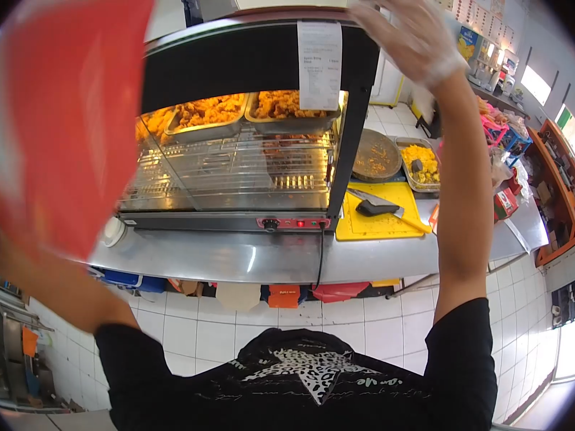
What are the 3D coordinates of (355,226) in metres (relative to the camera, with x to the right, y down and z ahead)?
(0.244, 0.040, 0.764)

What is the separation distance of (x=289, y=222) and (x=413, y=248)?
19.02 inches

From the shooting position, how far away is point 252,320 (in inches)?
54.49

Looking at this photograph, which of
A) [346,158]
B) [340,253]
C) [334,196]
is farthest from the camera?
[340,253]

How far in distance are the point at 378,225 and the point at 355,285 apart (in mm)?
413

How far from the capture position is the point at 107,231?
2.516 ft

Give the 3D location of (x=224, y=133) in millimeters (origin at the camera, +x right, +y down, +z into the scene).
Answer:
(-151, -201, 494)

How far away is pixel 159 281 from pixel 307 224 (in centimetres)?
116.8

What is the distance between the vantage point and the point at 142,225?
2.671 ft

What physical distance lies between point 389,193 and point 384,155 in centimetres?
17.8

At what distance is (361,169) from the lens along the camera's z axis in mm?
834

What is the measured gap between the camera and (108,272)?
1039mm

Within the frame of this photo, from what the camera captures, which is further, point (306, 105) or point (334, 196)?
point (334, 196)

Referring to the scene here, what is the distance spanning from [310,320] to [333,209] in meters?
1.05

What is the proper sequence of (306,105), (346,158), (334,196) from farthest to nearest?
(334,196) → (346,158) → (306,105)

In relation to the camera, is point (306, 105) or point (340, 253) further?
point (340, 253)

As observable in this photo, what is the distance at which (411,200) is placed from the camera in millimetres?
793

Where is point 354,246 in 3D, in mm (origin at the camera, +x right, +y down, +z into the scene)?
(238, 107, 747)

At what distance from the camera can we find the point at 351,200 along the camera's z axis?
819mm

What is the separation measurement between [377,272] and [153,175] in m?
0.98

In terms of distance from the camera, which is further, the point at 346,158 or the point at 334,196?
the point at 334,196

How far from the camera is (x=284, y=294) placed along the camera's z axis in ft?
4.08

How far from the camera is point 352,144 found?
40.5 cm
